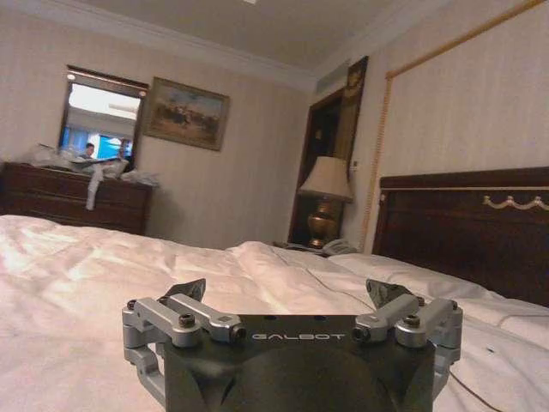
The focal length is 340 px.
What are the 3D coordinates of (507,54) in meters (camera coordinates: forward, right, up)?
(1.607, 1.145, 0.744)

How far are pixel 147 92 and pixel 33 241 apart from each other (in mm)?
2721

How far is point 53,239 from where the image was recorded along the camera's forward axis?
1267 mm

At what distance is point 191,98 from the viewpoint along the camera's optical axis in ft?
11.92

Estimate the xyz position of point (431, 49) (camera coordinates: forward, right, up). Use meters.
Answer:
(2.120, 1.029, 1.014)

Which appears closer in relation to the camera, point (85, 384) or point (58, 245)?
point (85, 384)

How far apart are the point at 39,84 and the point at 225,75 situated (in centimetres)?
182.6

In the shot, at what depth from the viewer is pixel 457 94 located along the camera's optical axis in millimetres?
1860

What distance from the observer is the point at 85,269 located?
917 mm

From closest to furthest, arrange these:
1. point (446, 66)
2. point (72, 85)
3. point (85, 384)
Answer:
point (85, 384), point (446, 66), point (72, 85)

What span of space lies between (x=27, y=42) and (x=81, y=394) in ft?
12.78

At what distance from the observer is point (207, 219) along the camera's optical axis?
12.340 ft

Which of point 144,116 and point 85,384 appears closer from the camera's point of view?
point 85,384

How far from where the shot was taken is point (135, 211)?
305.8 cm

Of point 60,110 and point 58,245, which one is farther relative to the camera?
point 60,110

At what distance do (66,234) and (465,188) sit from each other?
72.37 inches

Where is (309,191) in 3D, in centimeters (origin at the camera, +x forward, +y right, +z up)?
(262.6, 30.3, 13.0)

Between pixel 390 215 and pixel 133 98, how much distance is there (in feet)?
9.09

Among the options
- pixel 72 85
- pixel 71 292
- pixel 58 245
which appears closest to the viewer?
pixel 71 292

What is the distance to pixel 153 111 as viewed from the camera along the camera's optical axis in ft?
11.57

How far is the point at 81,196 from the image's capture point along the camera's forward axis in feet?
9.56

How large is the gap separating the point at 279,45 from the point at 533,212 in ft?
9.58

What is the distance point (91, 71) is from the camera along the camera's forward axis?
3282 mm
